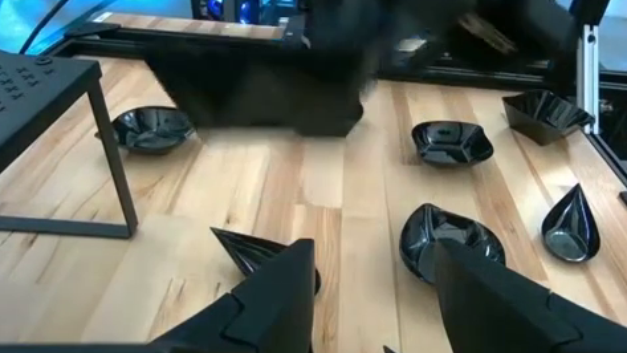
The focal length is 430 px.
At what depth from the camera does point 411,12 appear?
0.599 feet

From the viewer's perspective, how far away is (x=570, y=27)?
0.202 meters

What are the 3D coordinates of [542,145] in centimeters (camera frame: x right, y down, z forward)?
(28.5, -3.9, 51.8)

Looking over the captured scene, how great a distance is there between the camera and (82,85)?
27.6cm

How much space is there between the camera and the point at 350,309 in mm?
319

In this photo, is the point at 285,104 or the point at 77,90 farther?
the point at 77,90

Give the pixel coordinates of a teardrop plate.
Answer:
(259, 258)

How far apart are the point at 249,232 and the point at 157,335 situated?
0.113 metres

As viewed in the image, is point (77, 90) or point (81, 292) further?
point (81, 292)

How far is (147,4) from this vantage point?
3.092 m

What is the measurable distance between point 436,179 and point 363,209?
0.097m

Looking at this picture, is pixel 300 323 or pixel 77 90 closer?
pixel 300 323

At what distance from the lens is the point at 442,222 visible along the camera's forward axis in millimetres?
366

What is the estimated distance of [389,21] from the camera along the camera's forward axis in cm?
18.1

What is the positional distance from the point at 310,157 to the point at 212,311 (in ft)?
1.341

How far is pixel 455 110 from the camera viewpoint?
577mm

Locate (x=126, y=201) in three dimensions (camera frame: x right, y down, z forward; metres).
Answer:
(-0.150, 0.020, 0.354)

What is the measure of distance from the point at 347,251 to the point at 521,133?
0.317 meters
